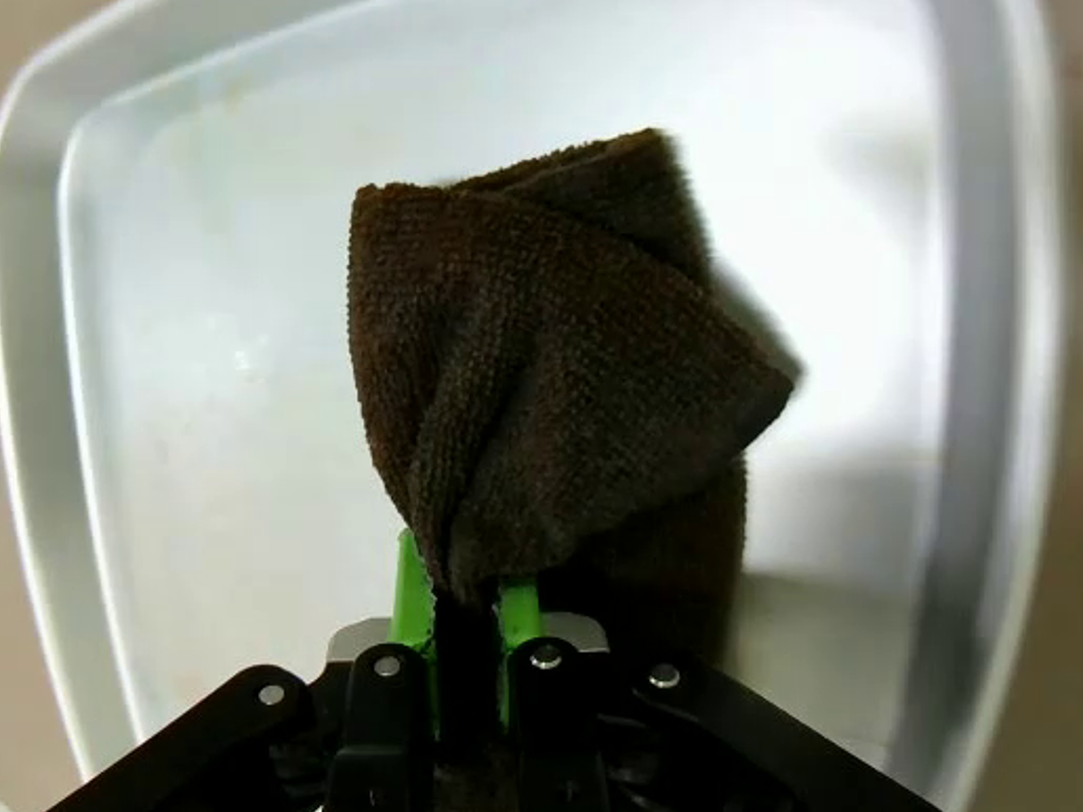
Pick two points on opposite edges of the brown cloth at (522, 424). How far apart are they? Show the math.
Physical size ≈ 7.2 cm
Edges: (372, 455), (783, 372)
Size in pixels = √((783 − 372)² + (455 − 372)²) = 419 px
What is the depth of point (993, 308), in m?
0.10
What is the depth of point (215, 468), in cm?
22.0
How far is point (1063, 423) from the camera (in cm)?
9.9
